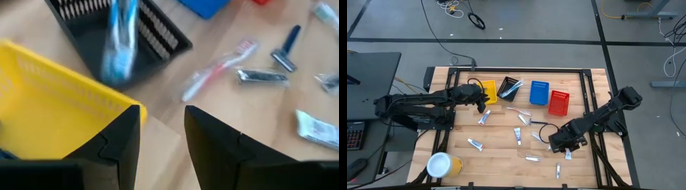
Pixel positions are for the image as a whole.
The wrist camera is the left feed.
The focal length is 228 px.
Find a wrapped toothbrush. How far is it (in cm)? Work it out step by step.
Location: (123, 13)
Edges: (110, 15), (138, 18)
Apparent size = √((138 - 110)² + (18 - 15)²) = 28 px
Actual size ≈ 3.4 cm
Depth = focal length · actual size / apparent size = 228 · 3.4 / 28 = 27.7 cm
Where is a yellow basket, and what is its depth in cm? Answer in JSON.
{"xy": [1, 103], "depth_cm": 22.7}
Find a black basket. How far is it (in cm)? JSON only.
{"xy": [86, 43], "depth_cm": 29.1}
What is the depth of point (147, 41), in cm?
30.2
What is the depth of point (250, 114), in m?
0.282
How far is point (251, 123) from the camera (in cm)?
27.5
